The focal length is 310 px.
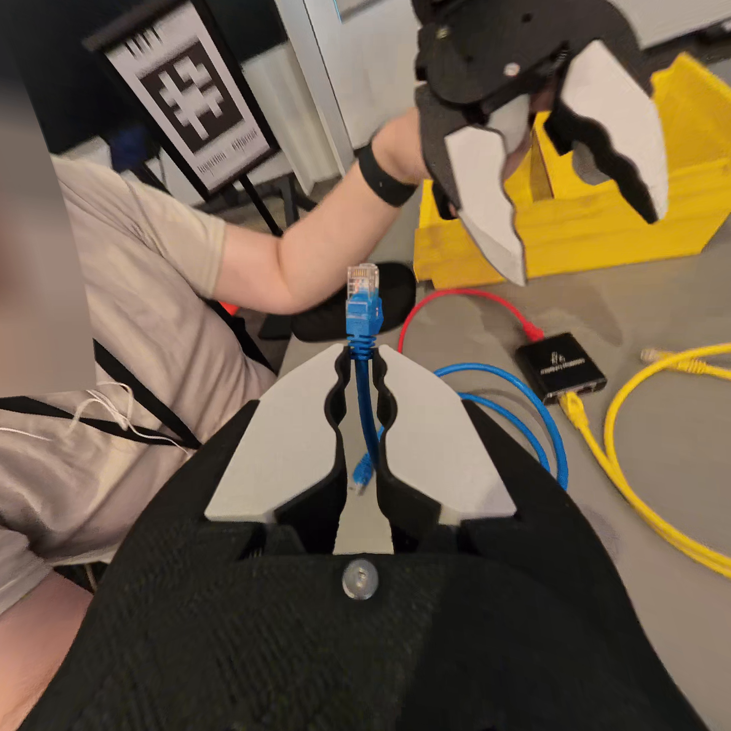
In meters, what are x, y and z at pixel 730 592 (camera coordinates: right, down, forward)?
(0.220, 0.137, 0.185)

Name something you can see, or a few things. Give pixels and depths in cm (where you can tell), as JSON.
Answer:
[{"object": "yellow cord", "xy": [577, 415]}, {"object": "switch", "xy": [561, 367], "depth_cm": 27.3}, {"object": "blue cord", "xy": [363, 395]}]

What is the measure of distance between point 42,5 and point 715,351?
1952 mm

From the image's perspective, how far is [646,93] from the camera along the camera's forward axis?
0.148m

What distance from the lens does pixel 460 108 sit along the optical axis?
6.61 inches

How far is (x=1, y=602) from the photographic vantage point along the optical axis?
0.214 metres

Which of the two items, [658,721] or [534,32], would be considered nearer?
[658,721]

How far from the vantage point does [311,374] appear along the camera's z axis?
4.22 inches

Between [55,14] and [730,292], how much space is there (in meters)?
1.927

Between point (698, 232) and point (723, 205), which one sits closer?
point (723, 205)

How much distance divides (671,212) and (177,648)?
1.372ft

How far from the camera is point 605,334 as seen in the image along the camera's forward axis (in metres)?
0.298

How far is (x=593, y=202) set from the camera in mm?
275

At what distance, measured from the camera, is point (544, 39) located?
152 mm

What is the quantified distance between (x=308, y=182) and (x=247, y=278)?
2567 mm

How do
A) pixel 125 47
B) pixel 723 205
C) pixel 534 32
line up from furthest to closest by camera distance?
pixel 125 47 → pixel 723 205 → pixel 534 32

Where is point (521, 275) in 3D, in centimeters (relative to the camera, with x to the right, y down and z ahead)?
(8.8, -5.1, 17.3)

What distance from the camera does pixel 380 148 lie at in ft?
0.887
